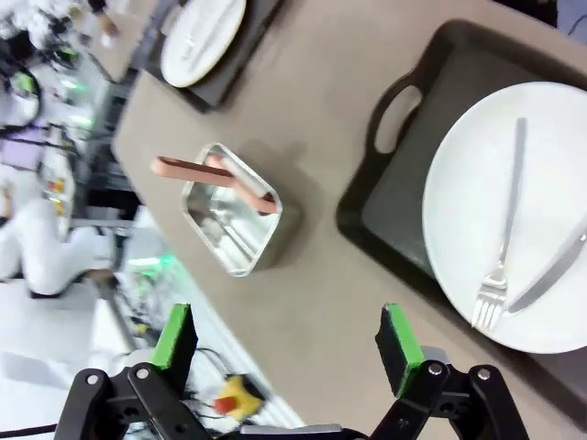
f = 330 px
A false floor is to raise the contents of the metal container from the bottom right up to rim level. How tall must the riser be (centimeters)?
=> 5.5 centimeters
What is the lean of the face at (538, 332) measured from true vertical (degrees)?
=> 72 deg
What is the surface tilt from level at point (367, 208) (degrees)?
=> 1 deg
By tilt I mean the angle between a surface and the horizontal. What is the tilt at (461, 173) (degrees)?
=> 19 deg
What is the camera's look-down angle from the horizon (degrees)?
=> 53 deg
